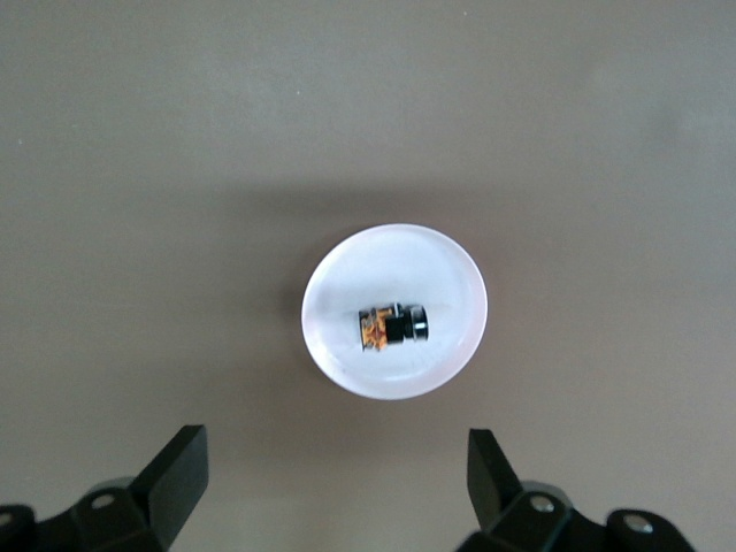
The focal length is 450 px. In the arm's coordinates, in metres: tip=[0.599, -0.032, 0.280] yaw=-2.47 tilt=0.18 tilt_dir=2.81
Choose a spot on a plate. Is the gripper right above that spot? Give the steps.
Plate: pixel (389, 263)
Where the gripper would land: (329, 265)
Gap right in the image ≈ 0.059 m
Gap up in the image ≈ -0.002 m
Image right, in the arm's axes = (cos(yaw), sin(yaw)) = (cos(-2.47), sin(-2.47)) = (-0.783, -0.622)
Image up, in the arm's axes = (-sin(yaw), cos(yaw)) = (0.622, -0.783)
Move = gap right · image right + gap up · image up = 0.059 · (-0.783, -0.622) + (-0.002) · (0.622, -0.783) = (-0.047, -0.035) m
Goal = tip + move = (0.599, -0.032) + (-0.047, -0.035) = (0.552, -0.067) m
Length of the move = √((-0.047)² + (-0.035)²) = 0.059 m
Lined up (within 0.02 m)? 0.059 ≥ 0.02, so no
